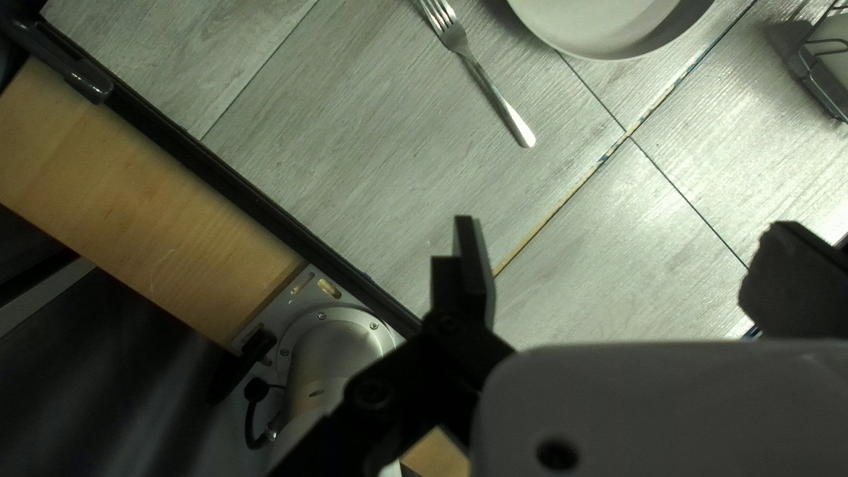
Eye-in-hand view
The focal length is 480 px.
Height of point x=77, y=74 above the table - 3.3cm.
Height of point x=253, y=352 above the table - 1.7cm.
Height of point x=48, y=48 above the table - 3.3cm.
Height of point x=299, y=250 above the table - 1.7cm.
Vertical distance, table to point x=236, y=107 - 0.0cm.
